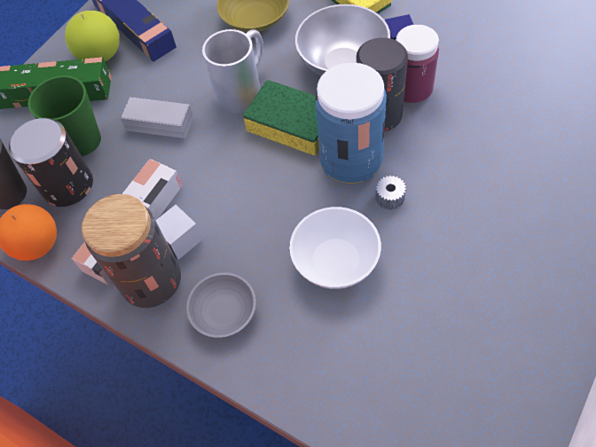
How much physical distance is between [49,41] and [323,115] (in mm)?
560

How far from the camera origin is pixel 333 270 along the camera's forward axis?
81.5 centimetres

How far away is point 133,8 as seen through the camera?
1.044m

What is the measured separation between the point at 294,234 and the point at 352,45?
1.193 ft

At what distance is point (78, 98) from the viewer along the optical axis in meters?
0.924

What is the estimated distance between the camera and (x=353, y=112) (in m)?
0.756

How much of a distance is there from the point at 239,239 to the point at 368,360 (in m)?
0.231

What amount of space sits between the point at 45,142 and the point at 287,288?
35.8 cm

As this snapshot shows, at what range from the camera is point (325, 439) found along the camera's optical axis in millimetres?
715

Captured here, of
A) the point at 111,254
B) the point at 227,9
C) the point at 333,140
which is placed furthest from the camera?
the point at 227,9

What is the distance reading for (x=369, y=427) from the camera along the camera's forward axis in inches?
28.29

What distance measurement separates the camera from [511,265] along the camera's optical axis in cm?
80.4

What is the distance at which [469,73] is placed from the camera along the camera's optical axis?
3.173 feet

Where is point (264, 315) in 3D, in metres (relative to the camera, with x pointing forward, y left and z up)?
(0.796, 0.041, -0.112)

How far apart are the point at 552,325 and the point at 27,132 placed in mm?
689

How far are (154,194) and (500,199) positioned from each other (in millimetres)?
453

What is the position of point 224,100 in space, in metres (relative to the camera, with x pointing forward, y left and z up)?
(0.942, 0.106, 0.178)

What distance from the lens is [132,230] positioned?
0.696 metres

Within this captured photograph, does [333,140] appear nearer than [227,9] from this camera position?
Yes

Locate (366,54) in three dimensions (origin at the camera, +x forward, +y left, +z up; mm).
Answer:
(836, -88, 217)

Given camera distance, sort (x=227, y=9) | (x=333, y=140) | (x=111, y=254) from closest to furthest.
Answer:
(x=111, y=254) → (x=333, y=140) → (x=227, y=9)
